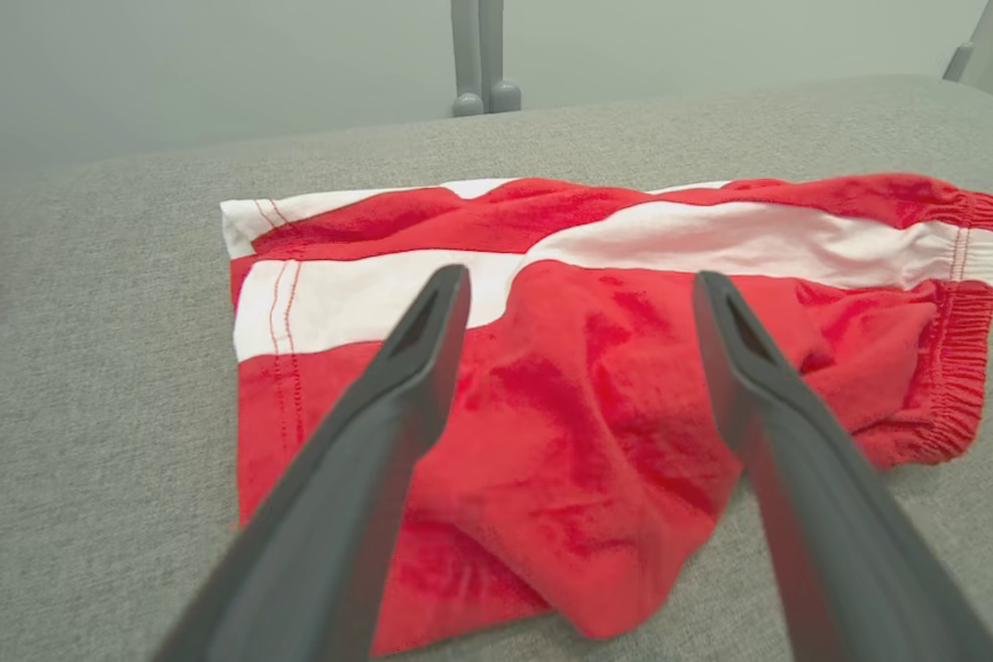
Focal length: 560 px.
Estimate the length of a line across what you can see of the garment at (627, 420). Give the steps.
Actual size ≈ 15.3 cm
Opposite edges: (612, 188), (640, 621)
Apparent size = √((640 − 612)² + (621 − 188)²) = 434 px
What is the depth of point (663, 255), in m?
0.21
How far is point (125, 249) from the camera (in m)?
0.25
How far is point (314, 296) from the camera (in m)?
0.20
